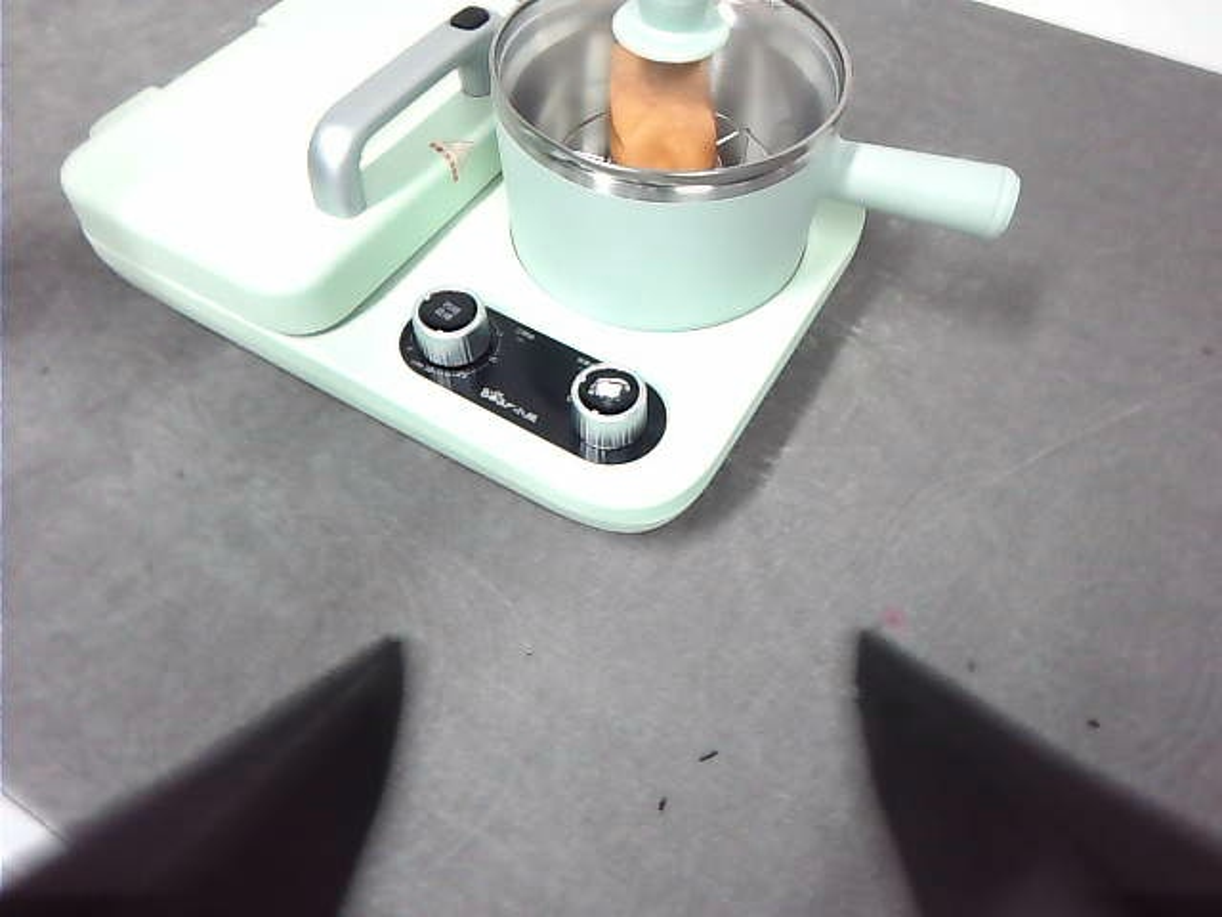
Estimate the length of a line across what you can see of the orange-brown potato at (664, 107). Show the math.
Physical size ≈ 4.5 cm
Opposite edges: (610, 107), (711, 107)
Apparent size = 711 - 610 = 101 px
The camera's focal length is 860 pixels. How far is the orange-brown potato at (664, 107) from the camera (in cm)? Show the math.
Depth = focal length · physical size / apparent size = 860 · 4.5 / 101 = 38.3 cm
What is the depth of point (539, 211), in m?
0.382
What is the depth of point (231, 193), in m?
0.405
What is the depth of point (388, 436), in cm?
43.8
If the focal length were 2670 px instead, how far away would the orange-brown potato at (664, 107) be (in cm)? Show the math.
Depth = focal length · physical size / apparent size = 2670 · 4.5 / 101 = 119.0 cm
